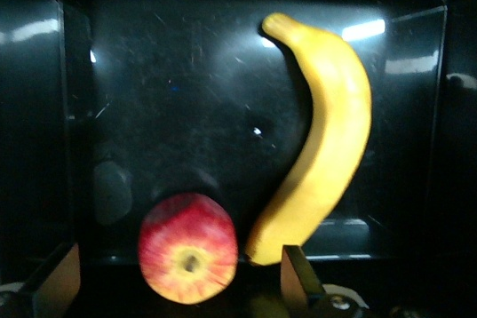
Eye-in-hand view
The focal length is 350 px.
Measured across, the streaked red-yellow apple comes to 0.064 metres.
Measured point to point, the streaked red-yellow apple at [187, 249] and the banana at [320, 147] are 0.115 metres apart.
